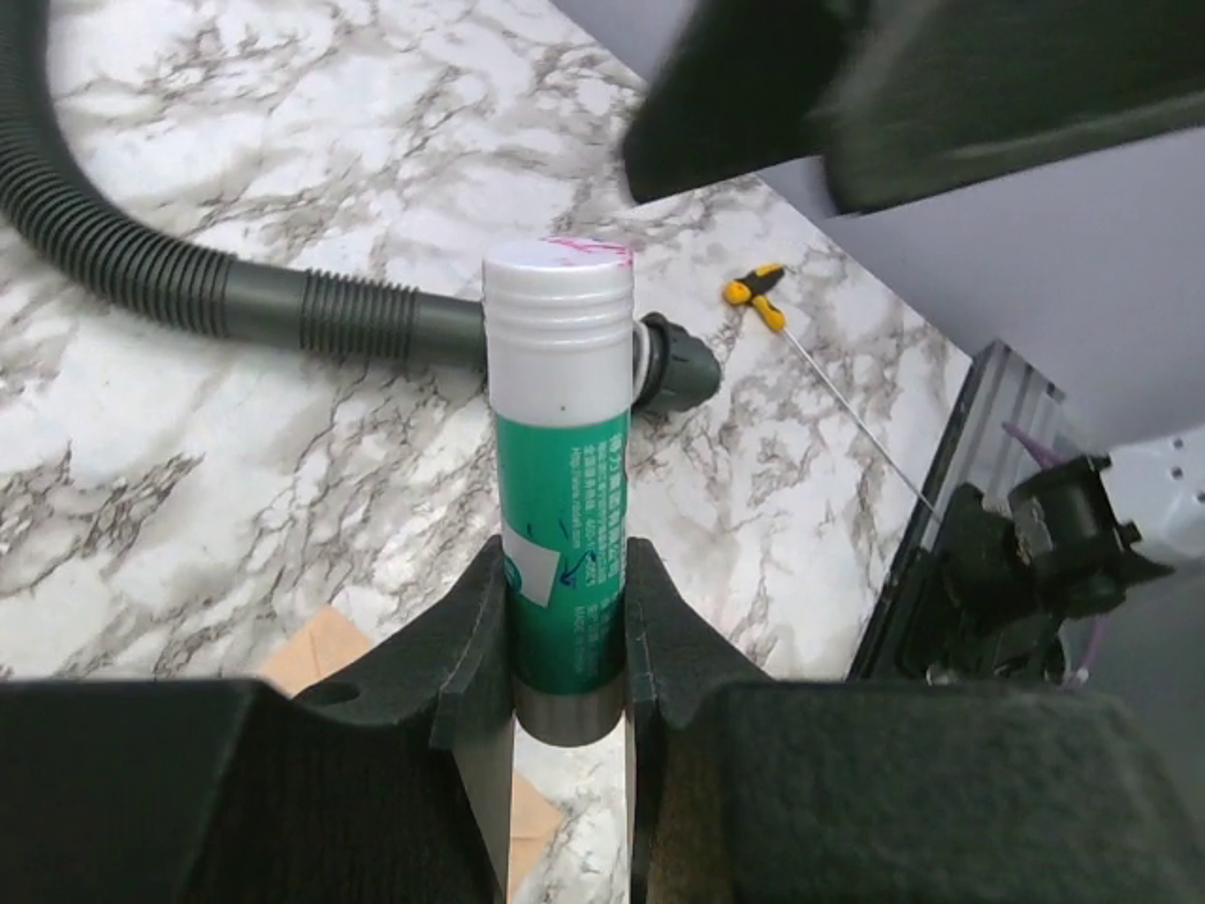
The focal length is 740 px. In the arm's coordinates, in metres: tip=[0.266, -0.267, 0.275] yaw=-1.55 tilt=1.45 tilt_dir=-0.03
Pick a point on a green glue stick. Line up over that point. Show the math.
Green glue stick: at (558, 292)
Going straight down, the gripper lands at: (389, 771)
Offset right in the picture ≈ -0.026 m, after correcting for the viewing angle (in raw pixels, the point is right of the landing spot)
Offset up in the picture ≈ 0.002 m
Picture right, in the arm's axes = (cos(yaw), sin(yaw)) = (cos(-1.55), sin(-1.55)) = (0.021, -1.000)
Picture up, in the arm's axes = (-sin(yaw), cos(yaw)) = (1.000, 0.021)
Move = offset right * picture right + offset up * picture up = -0.026 * (0.021, -1.000) + 0.002 * (1.000, 0.021) = (0.001, 0.026) m
Target = tip + move = (0.266, -0.267) + (0.001, 0.026) = (0.267, -0.241) m
Length of the move = sqrt(0.001^2 + 0.026^2) = 0.026 m
Lined up before moving (within 0.02 m)? 0.026 >= 0.02, so no
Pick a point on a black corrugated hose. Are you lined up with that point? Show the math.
Black corrugated hose: at (191, 287)
Going straight down, the gripper lands at: (389, 771)
Offset right in the picture ≈ -0.142 m
Offset up in the picture ≈ 0.219 m
Picture right, in the arm's axes = (cos(yaw), sin(yaw)) = (cos(-1.55), sin(-1.55)) = (0.021, -1.000)
Picture up, in the arm's axes = (-sin(yaw), cos(yaw)) = (1.000, 0.021)
Move = offset right * picture right + offset up * picture up = -0.142 * (0.021, -1.000) + 0.219 * (1.000, 0.021) = (0.216, 0.147) m
Target = tip + move = (0.266, -0.267) + (0.216, 0.147) = (0.482, -0.120) m
Length of the move = sqrt(0.216^2 + 0.147^2) = 0.261 m
Lined up (within 0.02 m)? 0.261 >= 0.02, so no
